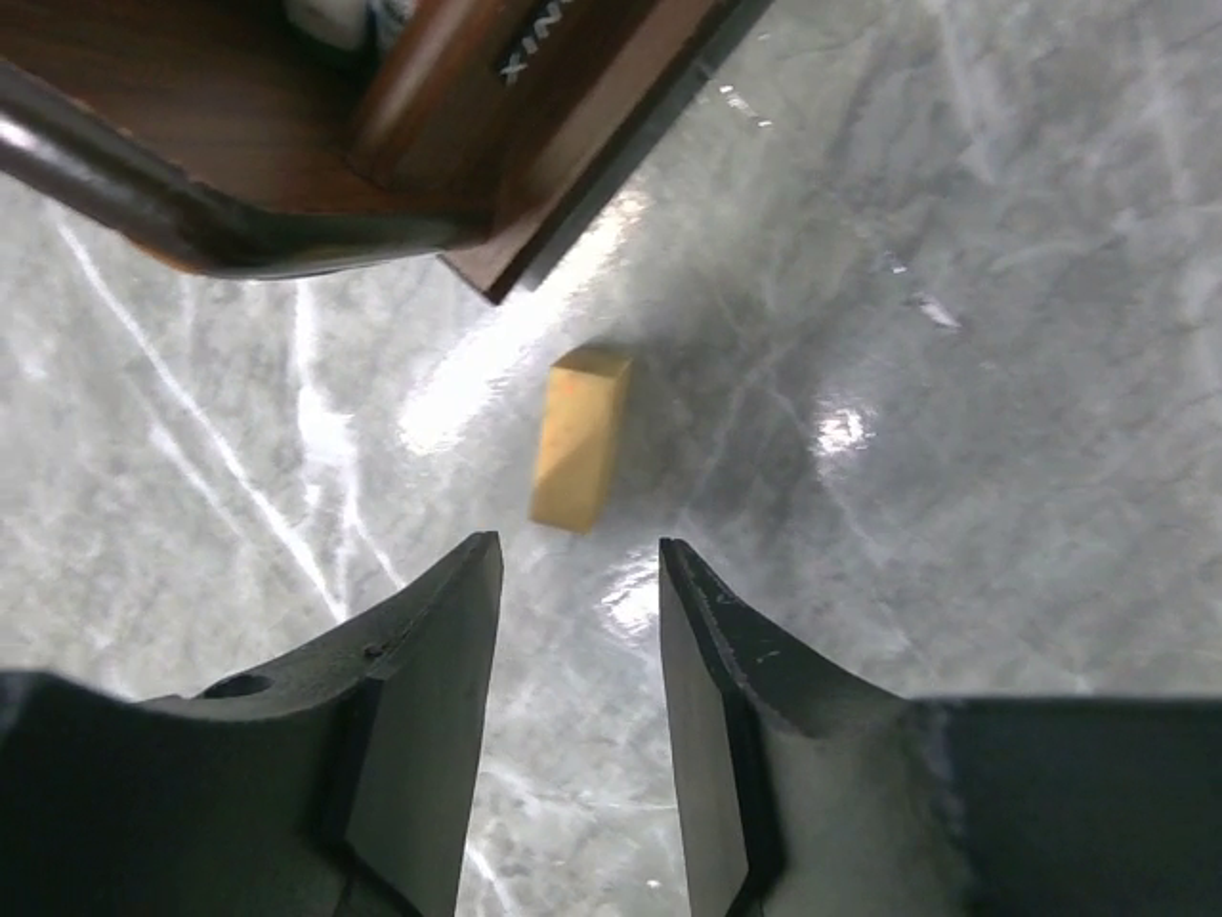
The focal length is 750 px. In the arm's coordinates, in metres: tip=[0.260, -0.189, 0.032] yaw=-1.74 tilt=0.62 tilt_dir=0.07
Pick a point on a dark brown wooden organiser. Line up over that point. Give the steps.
Dark brown wooden organiser: pixel (230, 115)
Where the gripper would land: (599, 514)
Offset right in the picture ≈ -0.027 m
Offset up in the picture ≈ 0.073 m
Picture right, in the arm's axes = (cos(yaw), sin(yaw)) = (cos(-1.74), sin(-1.74)) = (-0.168, -0.986)
Picture up, in the arm's axes = (-sin(yaw), cos(yaw)) = (0.986, -0.168)
Move = offset right × picture right + offset up × picture up = -0.027 × (-0.168, -0.986) + 0.073 × (0.986, -0.168) = (0.077, 0.014) m
New position = tip + move = (0.260, -0.189) + (0.077, 0.014) = (0.337, -0.175) m
Length of the move = √(0.077² + 0.014²) = 0.078 m
Lined up before moving (within 0.02 m)? 0.078 ≥ 0.02, so no
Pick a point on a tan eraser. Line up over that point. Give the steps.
Tan eraser: pixel (579, 436)
Where the gripper would land: (599, 514)
Offset right in the picture ≈ 0.002 m
Offset up in the picture ≈ 0.026 m
Picture right, in the arm's axes = (cos(yaw), sin(yaw)) = (cos(-1.74), sin(-1.74)) = (-0.168, -0.986)
Picture up, in the arm's axes = (-sin(yaw), cos(yaw)) = (0.986, -0.168)
Move = offset right × picture right + offset up × picture up = 0.002 × (-0.168, -0.986) + 0.026 × (0.986, -0.168) = (0.025, -0.006) m
New position = tip + move = (0.260, -0.189) + (0.025, -0.006) = (0.285, -0.195) m
Length of the move = √(0.025² + (-0.006)²) = 0.026 m
Lined up before moving (within 0.02 m)? 0.026 ≥ 0.02, so no
